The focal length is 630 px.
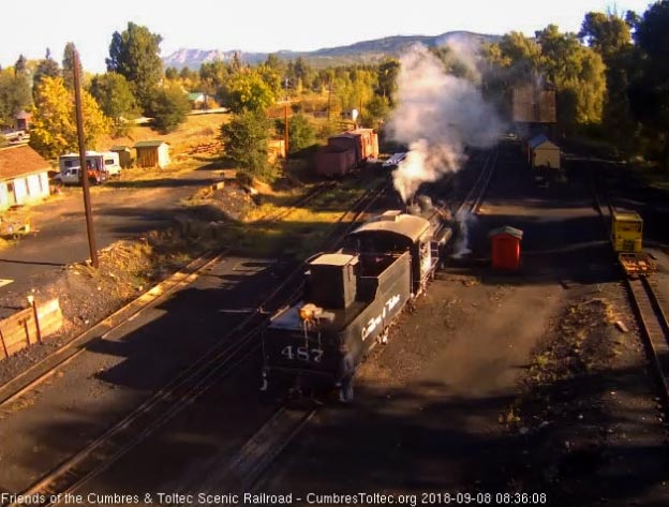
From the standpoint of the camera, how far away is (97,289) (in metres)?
21.5

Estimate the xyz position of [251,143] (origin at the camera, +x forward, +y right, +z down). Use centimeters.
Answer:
(3922, -520, -691)

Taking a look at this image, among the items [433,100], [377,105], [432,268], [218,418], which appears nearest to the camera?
[218,418]

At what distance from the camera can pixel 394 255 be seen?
1755 centimetres

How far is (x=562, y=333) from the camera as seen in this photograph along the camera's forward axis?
17484 mm

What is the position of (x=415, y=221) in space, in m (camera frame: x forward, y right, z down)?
(19.81, 2.56, -1.02)

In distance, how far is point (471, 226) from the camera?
99.3ft

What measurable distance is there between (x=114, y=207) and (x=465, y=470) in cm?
2865

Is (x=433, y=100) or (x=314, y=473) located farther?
(x=433, y=100)

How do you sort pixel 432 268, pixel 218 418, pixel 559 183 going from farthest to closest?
pixel 559 183 > pixel 432 268 > pixel 218 418

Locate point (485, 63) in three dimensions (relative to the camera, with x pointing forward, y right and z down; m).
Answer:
(54.03, 12.99, -16.37)

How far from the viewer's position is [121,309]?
20156mm

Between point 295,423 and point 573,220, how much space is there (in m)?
23.3

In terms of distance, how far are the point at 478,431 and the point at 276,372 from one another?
4.57 metres

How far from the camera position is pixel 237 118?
39.0m

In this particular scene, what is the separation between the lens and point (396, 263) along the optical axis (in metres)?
16.7

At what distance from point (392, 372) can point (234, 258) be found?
1248cm

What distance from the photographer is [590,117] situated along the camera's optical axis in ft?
242

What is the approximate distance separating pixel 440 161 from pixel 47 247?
19.3 m

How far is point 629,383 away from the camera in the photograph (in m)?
13.7

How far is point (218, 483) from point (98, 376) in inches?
241

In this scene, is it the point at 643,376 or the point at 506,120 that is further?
the point at 506,120

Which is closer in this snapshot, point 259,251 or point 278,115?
point 259,251
